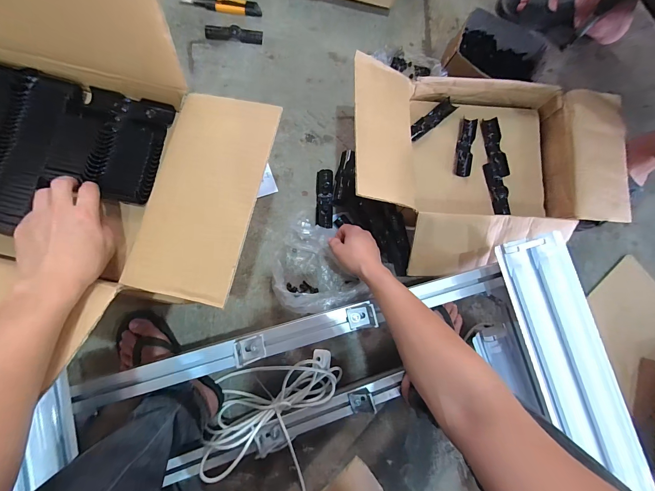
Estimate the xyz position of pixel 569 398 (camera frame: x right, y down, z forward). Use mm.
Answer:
(379, 239, 479)

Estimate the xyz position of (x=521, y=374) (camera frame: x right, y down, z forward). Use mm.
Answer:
(359, 238, 566)

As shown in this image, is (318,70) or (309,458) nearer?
(309,458)

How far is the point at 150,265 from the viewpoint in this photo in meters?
0.365

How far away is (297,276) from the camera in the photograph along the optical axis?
0.658 metres

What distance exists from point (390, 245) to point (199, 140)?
39.4 centimetres

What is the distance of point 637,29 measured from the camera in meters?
0.899

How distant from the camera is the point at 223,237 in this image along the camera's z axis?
360 millimetres

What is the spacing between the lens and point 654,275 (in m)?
0.726

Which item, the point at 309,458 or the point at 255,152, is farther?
the point at 309,458

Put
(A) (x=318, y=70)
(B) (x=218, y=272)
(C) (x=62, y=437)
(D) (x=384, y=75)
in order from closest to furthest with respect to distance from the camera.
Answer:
(B) (x=218, y=272) → (C) (x=62, y=437) → (D) (x=384, y=75) → (A) (x=318, y=70)

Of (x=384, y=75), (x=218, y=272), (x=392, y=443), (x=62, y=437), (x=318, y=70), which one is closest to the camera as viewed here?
(x=218, y=272)

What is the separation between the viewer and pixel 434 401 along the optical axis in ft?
1.102

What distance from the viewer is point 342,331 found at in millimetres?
499

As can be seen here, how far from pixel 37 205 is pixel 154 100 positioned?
22.0 cm

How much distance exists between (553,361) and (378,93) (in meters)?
0.528

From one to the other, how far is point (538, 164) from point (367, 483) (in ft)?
2.336

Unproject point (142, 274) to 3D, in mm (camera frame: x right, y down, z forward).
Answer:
(-220, 35, 362)

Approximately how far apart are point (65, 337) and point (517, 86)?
34.00 inches

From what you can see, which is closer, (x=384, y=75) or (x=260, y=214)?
(x=384, y=75)

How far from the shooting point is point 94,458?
1.167ft

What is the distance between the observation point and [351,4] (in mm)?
776

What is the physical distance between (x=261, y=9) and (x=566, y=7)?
0.747 meters
